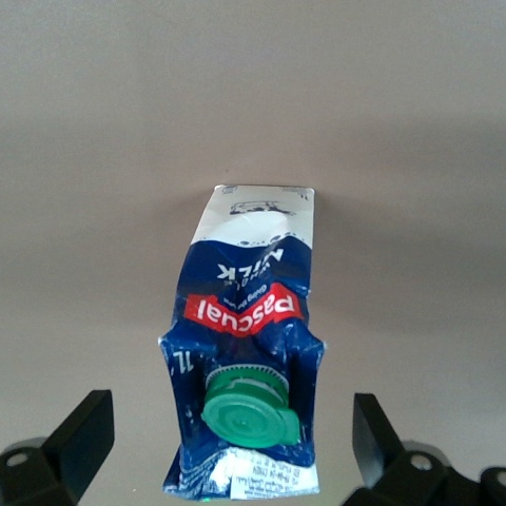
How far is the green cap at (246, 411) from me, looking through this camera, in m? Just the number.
0.139
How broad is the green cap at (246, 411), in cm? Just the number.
2.8
